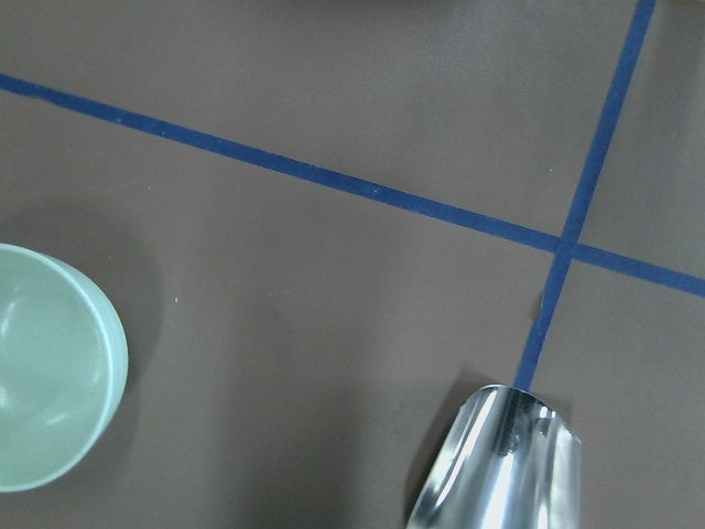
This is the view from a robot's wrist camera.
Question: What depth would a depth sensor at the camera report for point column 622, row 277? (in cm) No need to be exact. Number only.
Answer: 30

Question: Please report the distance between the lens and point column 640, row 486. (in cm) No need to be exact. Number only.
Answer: 30

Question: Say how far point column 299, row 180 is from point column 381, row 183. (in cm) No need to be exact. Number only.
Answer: 5

